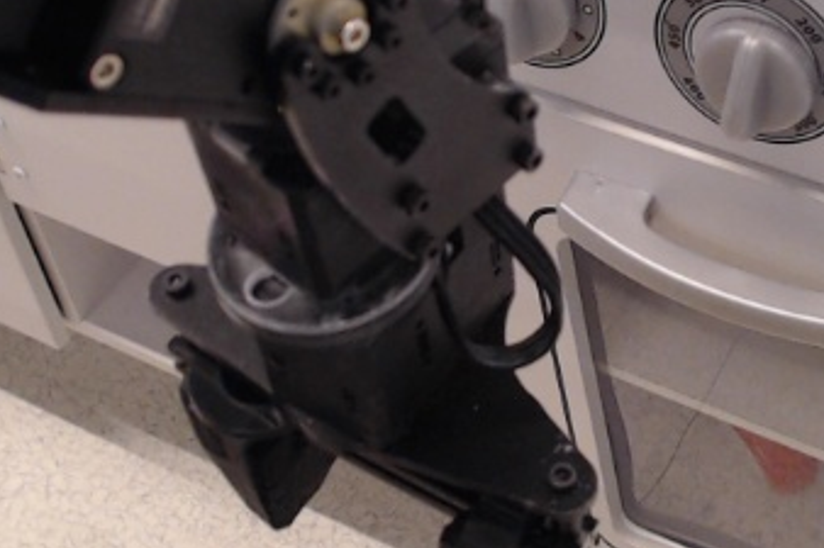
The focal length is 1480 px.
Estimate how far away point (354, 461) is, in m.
0.305
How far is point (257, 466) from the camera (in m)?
0.319
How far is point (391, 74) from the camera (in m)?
0.207
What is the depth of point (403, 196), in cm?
22.5
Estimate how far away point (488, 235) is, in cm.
27.9
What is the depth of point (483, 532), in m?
0.282
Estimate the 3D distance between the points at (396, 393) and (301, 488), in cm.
8.4
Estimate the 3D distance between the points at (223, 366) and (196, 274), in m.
0.020
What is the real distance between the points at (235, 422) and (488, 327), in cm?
5.7
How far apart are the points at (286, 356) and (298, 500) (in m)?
0.085
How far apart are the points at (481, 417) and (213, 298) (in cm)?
6.3
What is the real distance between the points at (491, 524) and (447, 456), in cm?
1.7
